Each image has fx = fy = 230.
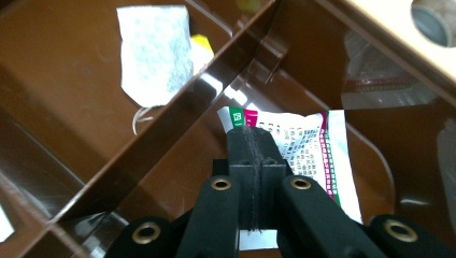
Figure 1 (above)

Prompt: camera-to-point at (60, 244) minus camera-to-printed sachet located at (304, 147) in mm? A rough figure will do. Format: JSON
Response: {"estimate_mm": -30}

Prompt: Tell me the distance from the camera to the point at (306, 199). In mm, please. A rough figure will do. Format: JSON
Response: {"estimate_mm": 61}

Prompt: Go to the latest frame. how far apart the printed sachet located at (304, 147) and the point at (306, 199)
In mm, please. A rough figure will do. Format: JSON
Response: {"estimate_mm": 55}

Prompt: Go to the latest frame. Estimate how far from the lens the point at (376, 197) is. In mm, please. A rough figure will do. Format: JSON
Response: {"estimate_mm": 132}

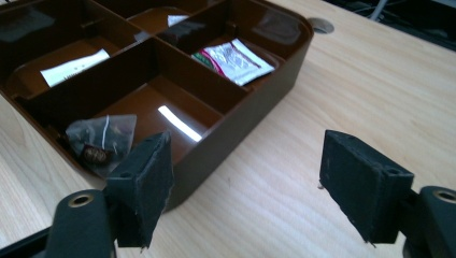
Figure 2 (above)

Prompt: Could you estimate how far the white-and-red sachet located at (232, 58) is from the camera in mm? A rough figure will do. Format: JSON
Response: {"estimate_mm": 278}

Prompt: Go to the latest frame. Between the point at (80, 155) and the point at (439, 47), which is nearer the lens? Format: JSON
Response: {"estimate": "point at (80, 155)"}

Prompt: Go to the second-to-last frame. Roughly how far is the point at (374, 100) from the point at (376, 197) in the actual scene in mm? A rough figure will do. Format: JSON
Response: {"estimate_mm": 57}

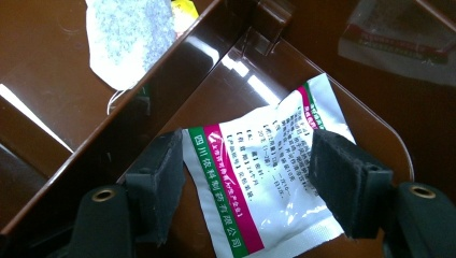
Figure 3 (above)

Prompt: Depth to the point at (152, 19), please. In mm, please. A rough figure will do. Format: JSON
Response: {"estimate_mm": 105}

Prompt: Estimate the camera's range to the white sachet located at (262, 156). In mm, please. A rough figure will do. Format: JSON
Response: {"estimate_mm": 103}

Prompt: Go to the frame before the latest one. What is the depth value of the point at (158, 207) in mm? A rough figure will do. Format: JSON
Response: {"estimate_mm": 80}

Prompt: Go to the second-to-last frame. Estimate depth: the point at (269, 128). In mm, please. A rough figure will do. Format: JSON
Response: {"estimate_mm": 236}

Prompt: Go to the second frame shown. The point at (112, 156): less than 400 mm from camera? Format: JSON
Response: {"estimate": true}

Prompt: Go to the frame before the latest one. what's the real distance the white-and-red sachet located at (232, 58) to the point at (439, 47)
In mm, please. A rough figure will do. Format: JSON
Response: {"estimate_mm": 322}

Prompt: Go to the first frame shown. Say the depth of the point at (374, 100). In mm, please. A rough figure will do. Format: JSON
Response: {"estimate_mm": 115}

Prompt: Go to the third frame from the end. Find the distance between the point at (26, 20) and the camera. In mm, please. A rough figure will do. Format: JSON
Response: {"estimate_mm": 134}

